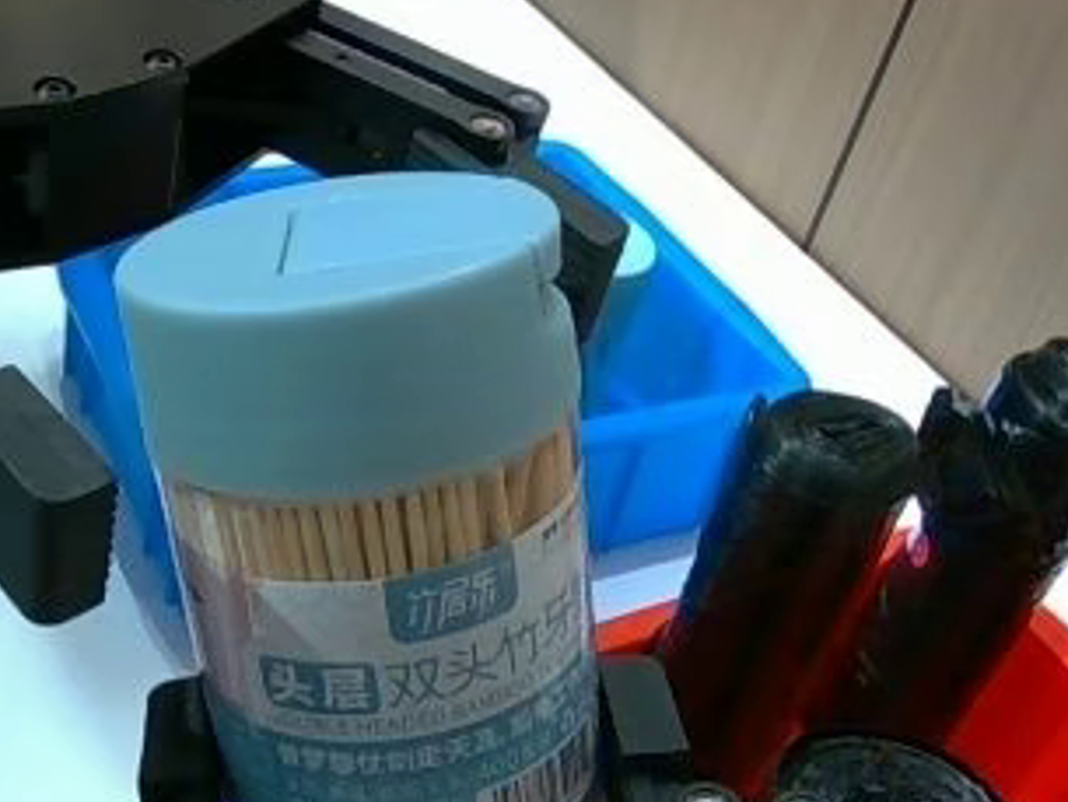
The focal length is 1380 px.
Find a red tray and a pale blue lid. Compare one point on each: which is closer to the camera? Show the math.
Red tray: at (1059, 733), depth ≈ 41.3 cm
Pale blue lid: at (351, 337), depth ≈ 12.3 cm
Comparison: 12.3 < 41.3
Answer: pale blue lid
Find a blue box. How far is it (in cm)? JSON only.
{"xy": [677, 365], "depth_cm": 54.7}
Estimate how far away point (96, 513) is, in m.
0.13
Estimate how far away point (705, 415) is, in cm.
47.5
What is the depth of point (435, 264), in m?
0.13
